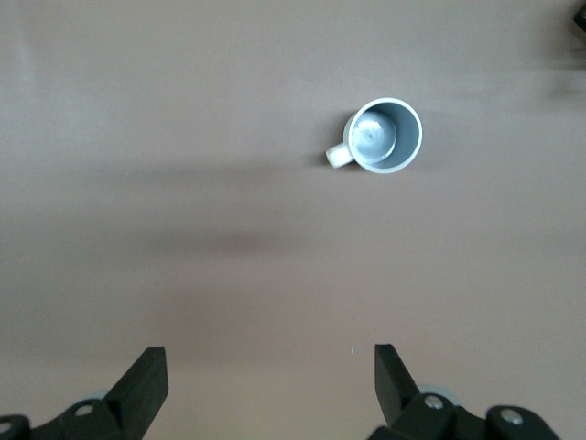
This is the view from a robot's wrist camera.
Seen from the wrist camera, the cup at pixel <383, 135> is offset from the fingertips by 13.3cm right.
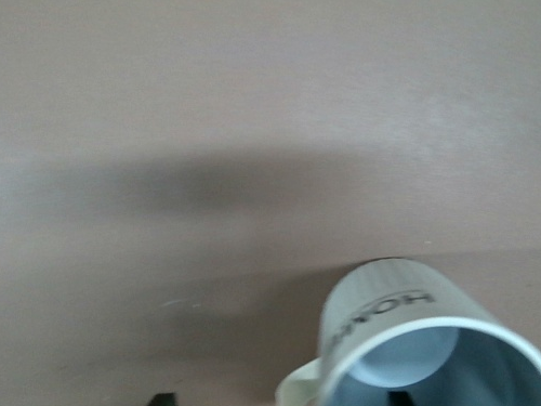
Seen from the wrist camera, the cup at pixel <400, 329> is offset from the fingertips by 3.8cm right.
